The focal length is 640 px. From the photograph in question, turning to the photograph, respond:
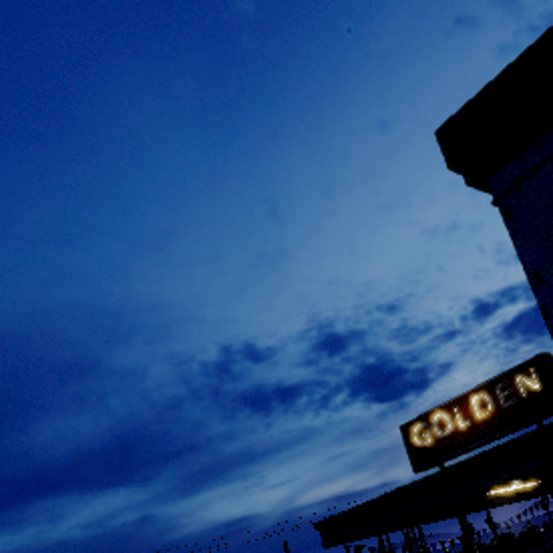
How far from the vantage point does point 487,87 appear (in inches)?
92.0

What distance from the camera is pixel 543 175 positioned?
2.19m

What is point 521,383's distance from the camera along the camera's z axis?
630 inches

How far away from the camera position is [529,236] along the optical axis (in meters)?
2.20

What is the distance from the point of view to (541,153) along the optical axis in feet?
7.26
